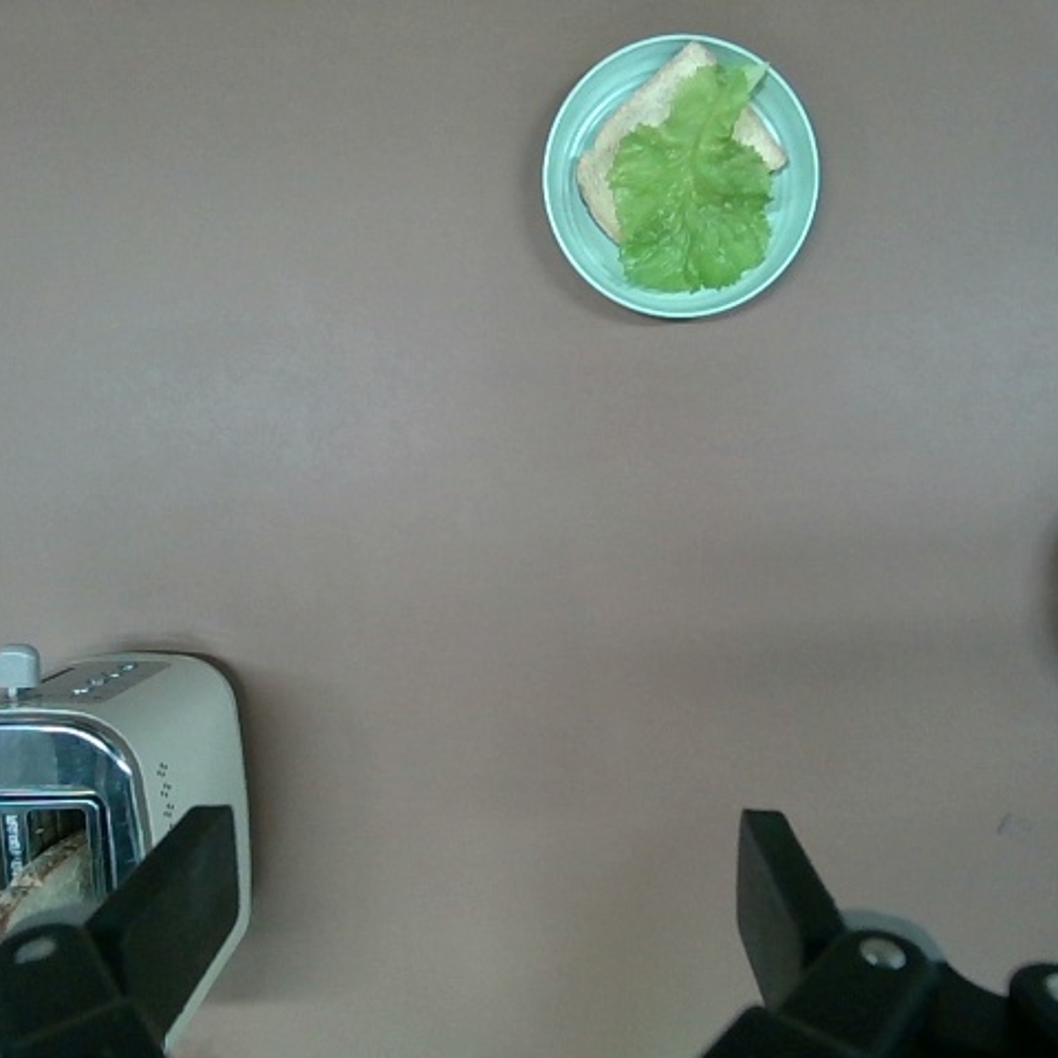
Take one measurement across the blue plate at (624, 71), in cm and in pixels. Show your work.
Physical size: about 20.1 cm
Edge pixels: (543, 177), (818, 177)
Size in the image = 818 - 543 = 275 px
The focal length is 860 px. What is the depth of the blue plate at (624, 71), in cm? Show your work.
Distance from the camera = focal length * physical size / size in the image = 860 * 20.1 / 275 = 62.9 cm
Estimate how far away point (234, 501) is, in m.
0.661
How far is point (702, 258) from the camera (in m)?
0.624
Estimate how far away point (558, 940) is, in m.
0.692
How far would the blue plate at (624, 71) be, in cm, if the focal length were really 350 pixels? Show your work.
Distance from the camera = focal length * physical size / size in the image = 350 * 20.1 / 275 = 25.6 cm
